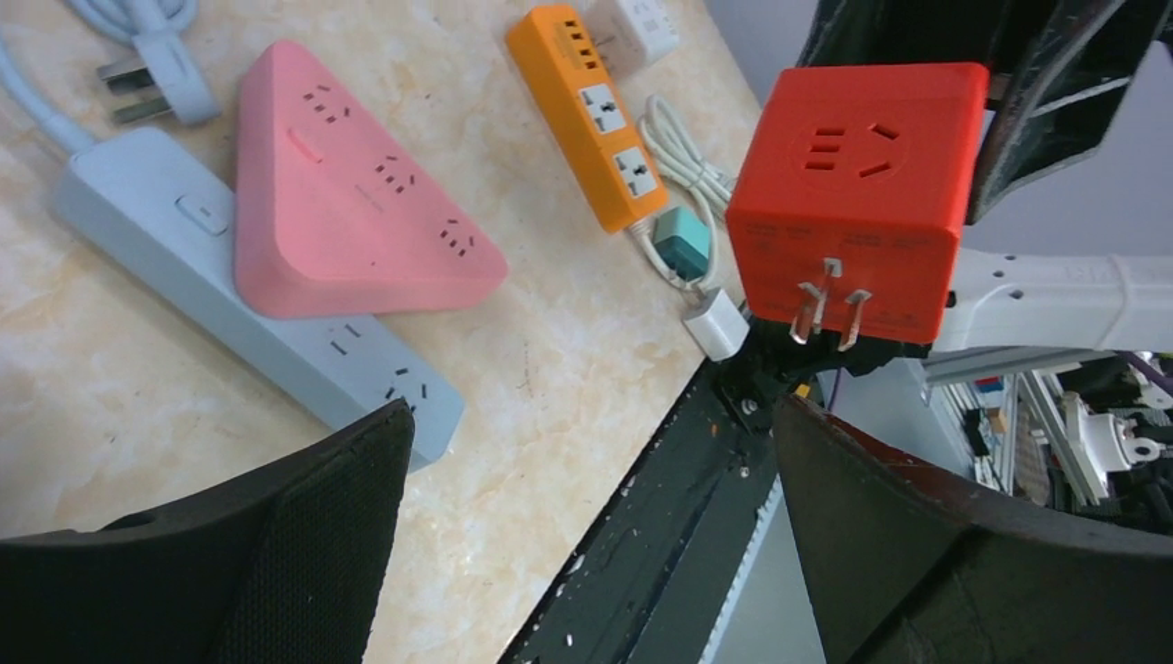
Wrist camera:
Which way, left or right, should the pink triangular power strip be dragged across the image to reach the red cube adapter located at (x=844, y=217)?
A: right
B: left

A

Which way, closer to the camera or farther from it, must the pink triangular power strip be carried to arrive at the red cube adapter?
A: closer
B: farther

A

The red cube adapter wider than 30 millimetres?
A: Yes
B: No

A

